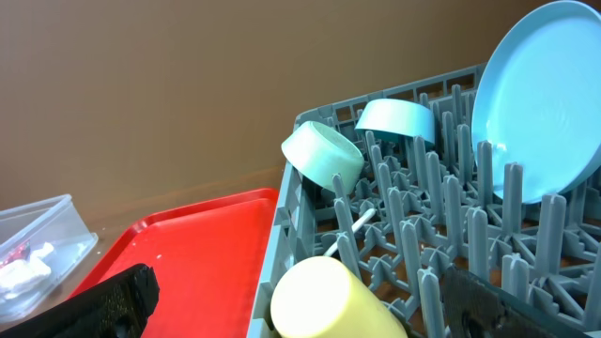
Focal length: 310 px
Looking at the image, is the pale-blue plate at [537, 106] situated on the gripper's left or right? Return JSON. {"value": "right"}
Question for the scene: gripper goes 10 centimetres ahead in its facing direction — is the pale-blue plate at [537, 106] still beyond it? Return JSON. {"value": true}
